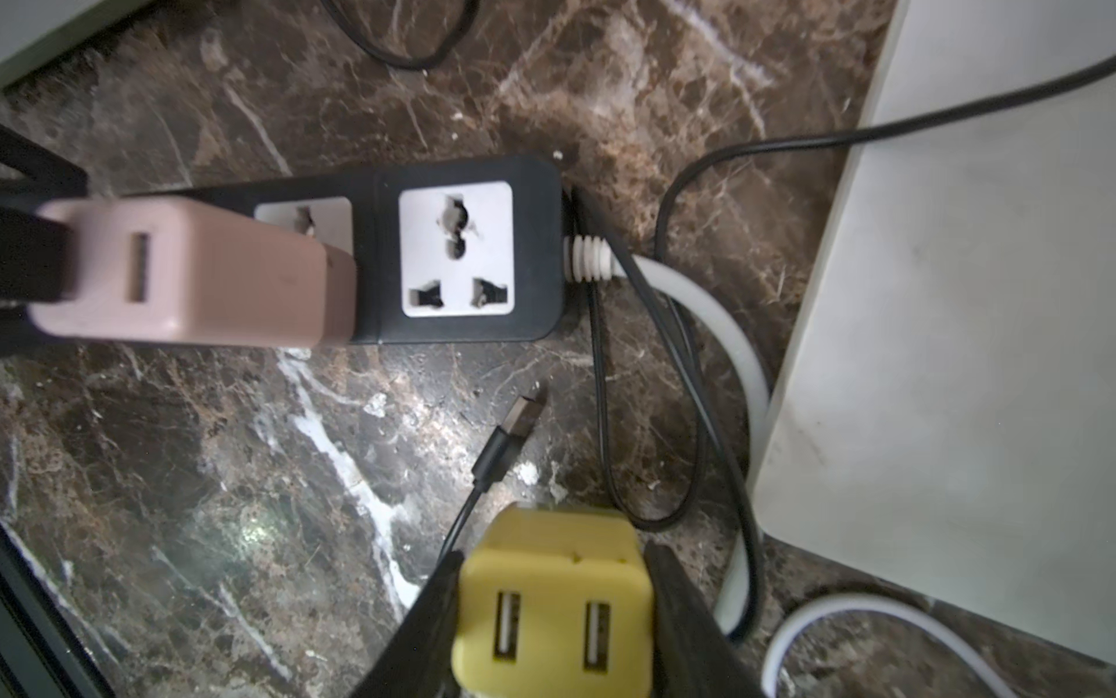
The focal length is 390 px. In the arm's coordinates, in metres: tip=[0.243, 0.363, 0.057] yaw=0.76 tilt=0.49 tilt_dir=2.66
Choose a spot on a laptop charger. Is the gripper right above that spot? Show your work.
Laptop charger: at (553, 604)
Spot straight below the gripper: (557, 571)
Error right in the image ≈ 0.002 m
Error up in the image ≈ 0.002 m
Image right, in the arm's axes = (cos(yaw), sin(yaw)) = (cos(0.76), sin(0.76)) = (0.725, 0.689)
Image up, in the arm's axes = (-sin(yaw), cos(yaw)) = (-0.689, 0.725)
Move = error right × image right + error up × image up = 0.002 × (0.725, 0.689) + 0.002 × (-0.689, 0.725) = (0.000, 0.003) m
Target = tip + move = (0.243, 0.363) + (0.000, 0.003) = (0.243, 0.366) m
Distance to move = √(0.000² + 0.003²) = 0.003 m
Lined up (within 0.02 m)? 0.003 < 0.02, so yes
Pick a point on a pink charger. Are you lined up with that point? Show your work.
Pink charger: at (199, 272)
Spot straight below the gripper: (557, 571)
Error right in the image ≈ -0.063 m
Error up in the image ≈ 0.063 m
Image right, in the arm's axes = (cos(yaw), sin(yaw)) = (cos(0.76), sin(0.76)) = (0.725, 0.689)
Image up, in the arm's axes = (-sin(yaw), cos(yaw)) = (-0.689, 0.725)
Move = error right × image right + error up × image up = -0.063 × (0.725, 0.689) + 0.063 × (-0.689, 0.725) = (-0.089, 0.002) m
Target = tip + move = (0.243, 0.363) + (-0.089, 0.002) = (0.154, 0.365) m
Distance to move = √((-0.089)² + 0.002²) = 0.089 m
Lined up (within 0.02 m)? 0.089 ≥ 0.02, so no
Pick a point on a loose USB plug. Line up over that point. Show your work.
Loose USB plug: at (522, 416)
Spot straight below the gripper: (557, 571)
Error right in the image ≈ -0.018 m
Error up in the image ≈ 0.029 m
Image right, in the arm's axes = (cos(yaw), sin(yaw)) = (cos(0.76), sin(0.76)) = (0.725, 0.689)
Image up, in the arm's axes = (-sin(yaw), cos(yaw)) = (-0.689, 0.725)
Move = error right × image right + error up × image up = -0.018 × (0.725, 0.689) + 0.029 × (-0.689, 0.725) = (-0.033, 0.009) m
Target = tip + move = (0.243, 0.363) + (-0.033, 0.009) = (0.210, 0.372) m
Distance to move = √((-0.033)² + 0.009²) = 0.034 m
Lined up to begin with (within 0.02 m)? 0.034 ≥ 0.02, so no
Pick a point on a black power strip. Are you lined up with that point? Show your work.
Black power strip: at (541, 181)
Spot straight below the gripper: (557, 571)
Error right in the image ≈ -0.007 m
Error up in the image ≈ 0.093 m
Image right, in the arm's axes = (cos(yaw), sin(yaw)) = (cos(0.76), sin(0.76)) = (0.725, 0.689)
Image up, in the arm's axes = (-sin(yaw), cos(yaw)) = (-0.689, 0.725)
Move = error right × image right + error up × image up = -0.007 × (0.725, 0.689) + 0.093 × (-0.689, 0.725) = (-0.069, 0.063) m
Target = tip + move = (0.243, 0.363) + (-0.069, 0.063) = (0.174, 0.426) m
Distance to move = √((-0.069)² + 0.063²) = 0.093 m
Lined up (within 0.02 m)? 0.093 ≥ 0.02, so no
